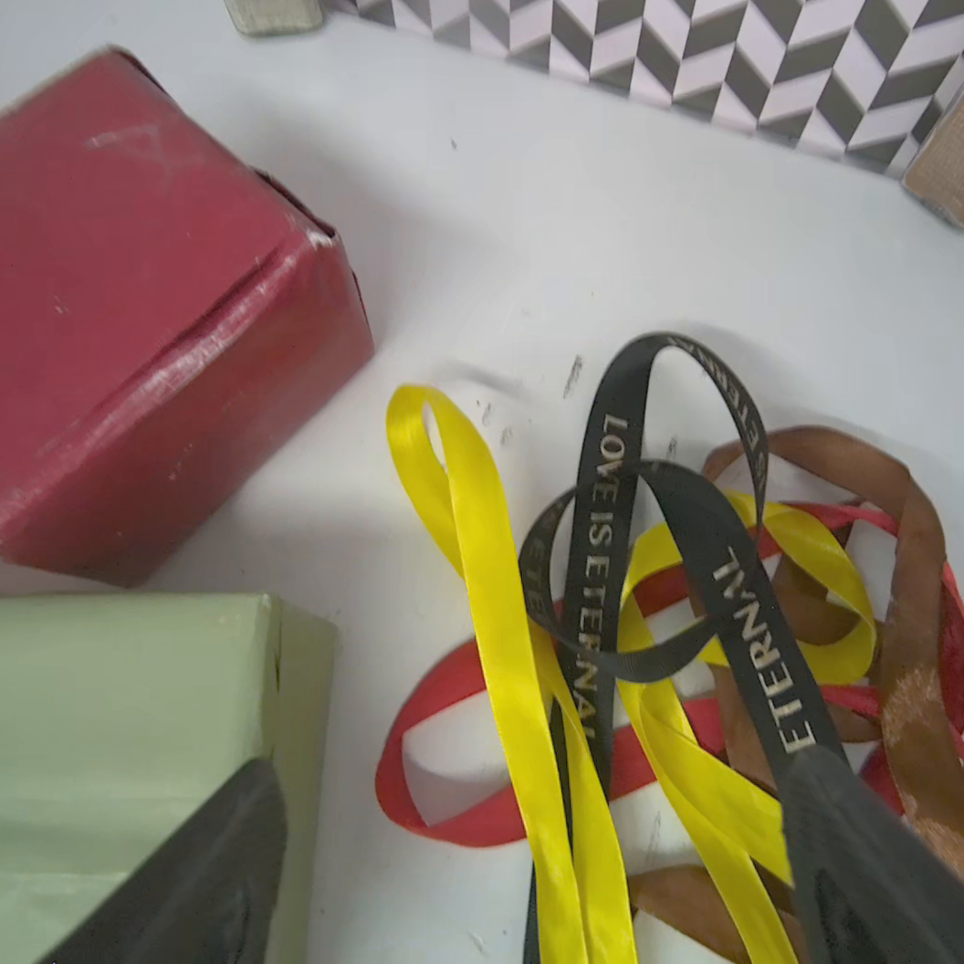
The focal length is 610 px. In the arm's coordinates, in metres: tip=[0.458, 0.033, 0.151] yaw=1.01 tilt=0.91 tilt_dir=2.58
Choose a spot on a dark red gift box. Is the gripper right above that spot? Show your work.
Dark red gift box: pixel (81, 304)
Going straight down, the gripper lands at: (482, 759)
Gap right in the image ≈ -0.138 m
Gap up in the image ≈ 0.128 m
Image right, in the arm's axes = (cos(yaw), sin(yaw)) = (cos(1.01), sin(1.01)) = (0.532, 0.847)
Image up, in the arm's axes = (-sin(yaw), cos(yaw)) = (-0.847, 0.532)
Move = gap right · image right + gap up · image up = -0.138 · (0.532, 0.847) + 0.128 · (-0.847, 0.532) = (-0.182, -0.049) m
Goal = tip + move = (0.458, 0.033) + (-0.182, -0.049) = (0.276, -0.016) m
Distance to move = √((-0.182)² + (-0.049)²) = 0.188 m
Lined up (within 0.02 m)? 0.188 ≥ 0.02, so no
